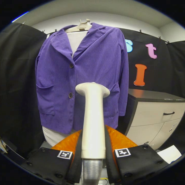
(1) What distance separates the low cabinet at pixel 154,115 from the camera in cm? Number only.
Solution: 35
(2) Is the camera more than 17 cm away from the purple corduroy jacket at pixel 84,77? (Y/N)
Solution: Y
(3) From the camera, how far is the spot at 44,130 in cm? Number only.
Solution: 40
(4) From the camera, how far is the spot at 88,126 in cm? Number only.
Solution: 11
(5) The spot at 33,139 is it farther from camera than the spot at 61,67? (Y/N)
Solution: Y
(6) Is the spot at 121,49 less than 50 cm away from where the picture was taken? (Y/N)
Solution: Y
